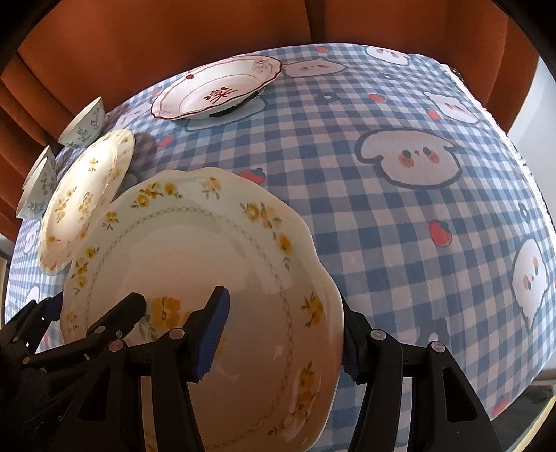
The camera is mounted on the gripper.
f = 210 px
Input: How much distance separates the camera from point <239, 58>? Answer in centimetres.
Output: Point <239, 58> sits about 23.8 cm away.
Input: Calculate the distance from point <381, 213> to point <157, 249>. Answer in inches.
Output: Looks like 6.4 in.
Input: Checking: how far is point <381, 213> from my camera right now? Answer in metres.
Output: It's roughly 0.141 m from the lens.
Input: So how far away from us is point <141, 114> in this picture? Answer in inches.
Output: About 10.9 in from the camera.
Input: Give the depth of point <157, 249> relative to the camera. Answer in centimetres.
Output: That's 13.5 cm.
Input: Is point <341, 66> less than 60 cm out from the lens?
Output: Yes
